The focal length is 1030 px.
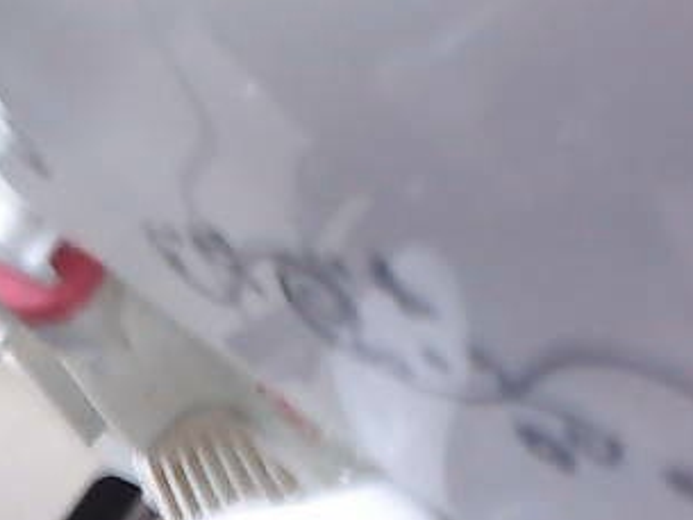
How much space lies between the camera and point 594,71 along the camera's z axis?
0.054 metres

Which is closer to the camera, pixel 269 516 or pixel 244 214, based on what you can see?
pixel 244 214

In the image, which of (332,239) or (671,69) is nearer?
(671,69)

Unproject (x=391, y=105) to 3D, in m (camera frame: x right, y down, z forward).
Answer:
(0.003, -0.010, 0.069)

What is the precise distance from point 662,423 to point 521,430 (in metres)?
0.020

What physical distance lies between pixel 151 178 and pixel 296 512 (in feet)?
0.205

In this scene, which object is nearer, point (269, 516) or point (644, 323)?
point (644, 323)

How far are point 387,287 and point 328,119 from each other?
0.022m

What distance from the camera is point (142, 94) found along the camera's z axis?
0.317 ft

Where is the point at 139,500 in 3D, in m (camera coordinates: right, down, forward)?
(-0.040, 0.047, 0.205)

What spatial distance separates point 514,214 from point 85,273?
0.455 feet

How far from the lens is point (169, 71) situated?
0.088m

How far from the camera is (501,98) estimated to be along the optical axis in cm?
6.1

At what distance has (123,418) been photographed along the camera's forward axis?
0.346 m

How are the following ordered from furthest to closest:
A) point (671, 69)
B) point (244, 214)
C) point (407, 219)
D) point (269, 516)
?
point (269, 516), point (244, 214), point (407, 219), point (671, 69)

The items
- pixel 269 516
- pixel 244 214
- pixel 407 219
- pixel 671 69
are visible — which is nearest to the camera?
pixel 671 69

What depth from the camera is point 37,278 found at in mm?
191

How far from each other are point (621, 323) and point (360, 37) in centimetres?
2.6

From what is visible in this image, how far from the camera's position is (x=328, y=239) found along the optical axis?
0.307 feet

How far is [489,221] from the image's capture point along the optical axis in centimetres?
7.3

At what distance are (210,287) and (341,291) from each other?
1.28 inches

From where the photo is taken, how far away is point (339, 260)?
0.096 m

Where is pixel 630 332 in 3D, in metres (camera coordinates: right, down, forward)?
(0.019, 0.005, 0.072)
